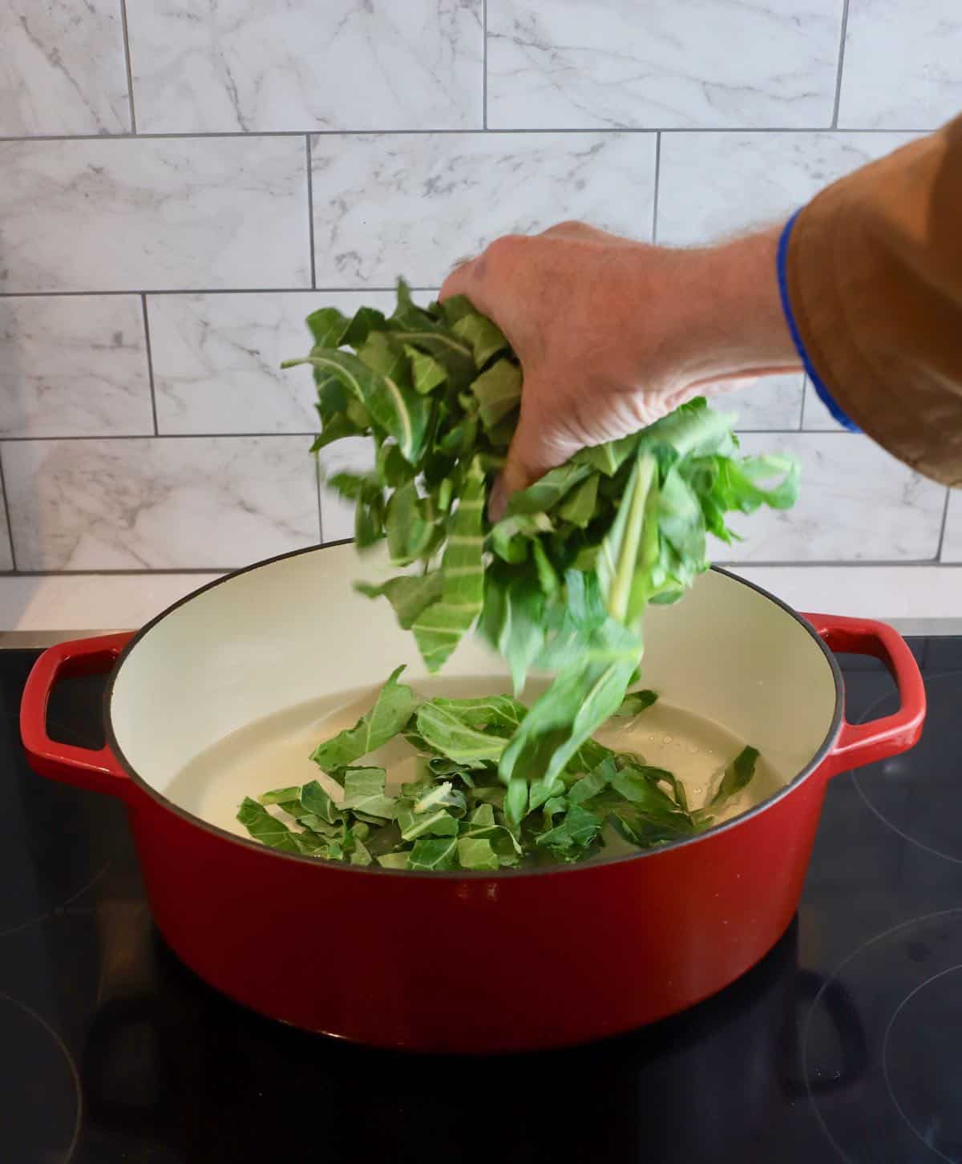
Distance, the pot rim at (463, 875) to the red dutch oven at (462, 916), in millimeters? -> 23 mm
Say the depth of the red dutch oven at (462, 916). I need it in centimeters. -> 73.5 cm
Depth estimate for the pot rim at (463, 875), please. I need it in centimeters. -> 72.2 cm
